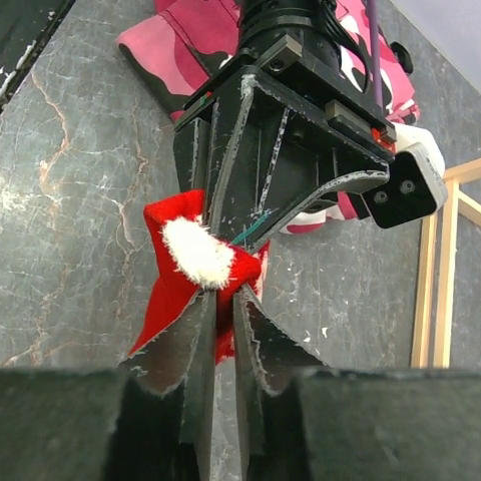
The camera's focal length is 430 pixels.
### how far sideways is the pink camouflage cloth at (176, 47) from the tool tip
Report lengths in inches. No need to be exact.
2 inches left

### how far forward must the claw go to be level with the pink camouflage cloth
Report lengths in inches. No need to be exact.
11 inches

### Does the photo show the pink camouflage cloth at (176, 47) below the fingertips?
no

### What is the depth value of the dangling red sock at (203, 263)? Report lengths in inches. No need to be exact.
6 inches

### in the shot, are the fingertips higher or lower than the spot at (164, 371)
higher

